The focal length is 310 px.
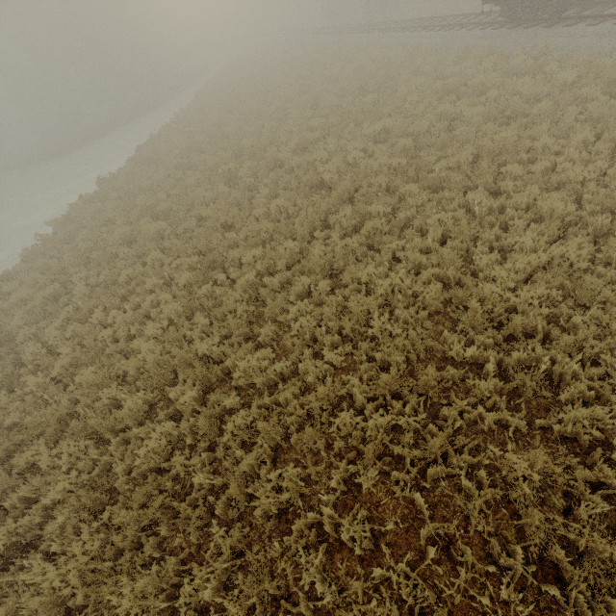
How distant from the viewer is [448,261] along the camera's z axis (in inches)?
247

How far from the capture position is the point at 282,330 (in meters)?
6.78

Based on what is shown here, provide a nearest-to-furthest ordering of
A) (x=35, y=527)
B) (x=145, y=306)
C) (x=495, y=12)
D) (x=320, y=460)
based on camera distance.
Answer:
(x=320, y=460) → (x=35, y=527) → (x=145, y=306) → (x=495, y=12)

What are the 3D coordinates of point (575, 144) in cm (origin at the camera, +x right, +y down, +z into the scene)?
(635, -388, 733)

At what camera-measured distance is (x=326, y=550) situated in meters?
4.02

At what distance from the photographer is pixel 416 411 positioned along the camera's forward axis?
4.85m

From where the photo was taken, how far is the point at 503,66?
12500 mm

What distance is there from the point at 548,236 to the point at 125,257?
1280 cm

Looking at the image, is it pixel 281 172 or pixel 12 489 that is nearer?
pixel 12 489

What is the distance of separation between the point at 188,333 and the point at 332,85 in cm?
1766

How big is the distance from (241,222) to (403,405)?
7.93 meters

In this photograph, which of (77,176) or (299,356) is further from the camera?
(77,176)

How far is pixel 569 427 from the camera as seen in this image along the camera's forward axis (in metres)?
3.76

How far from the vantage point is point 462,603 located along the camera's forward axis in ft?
11.0

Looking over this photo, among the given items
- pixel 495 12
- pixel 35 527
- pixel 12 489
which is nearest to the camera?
pixel 35 527

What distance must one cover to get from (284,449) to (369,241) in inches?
199

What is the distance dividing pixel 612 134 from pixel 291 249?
8173mm

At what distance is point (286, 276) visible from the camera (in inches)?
309

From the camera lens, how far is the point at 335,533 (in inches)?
161

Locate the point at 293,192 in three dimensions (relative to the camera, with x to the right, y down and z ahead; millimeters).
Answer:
(-495, -3845, 10211)

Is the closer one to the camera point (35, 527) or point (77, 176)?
point (35, 527)
